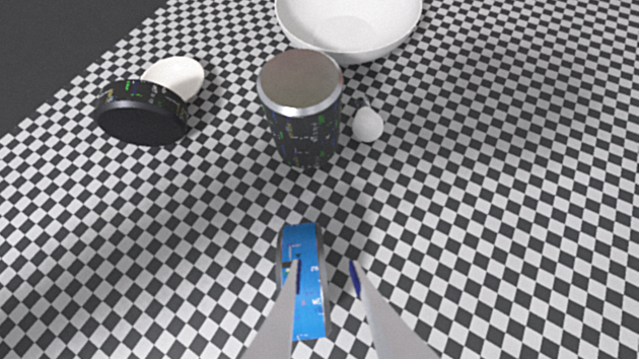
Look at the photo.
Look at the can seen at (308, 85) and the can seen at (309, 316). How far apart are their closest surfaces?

7 centimeters.

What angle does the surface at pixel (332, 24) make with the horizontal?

0 degrees.

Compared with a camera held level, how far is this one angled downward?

68 degrees.

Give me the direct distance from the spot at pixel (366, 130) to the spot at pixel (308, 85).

10 centimeters.

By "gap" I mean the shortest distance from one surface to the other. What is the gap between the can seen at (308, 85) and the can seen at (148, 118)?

9 centimeters.

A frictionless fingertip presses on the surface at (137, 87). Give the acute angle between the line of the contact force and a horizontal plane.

69 degrees.

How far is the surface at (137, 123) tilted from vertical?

0 degrees.

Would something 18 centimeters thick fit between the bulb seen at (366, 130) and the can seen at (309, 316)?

No.

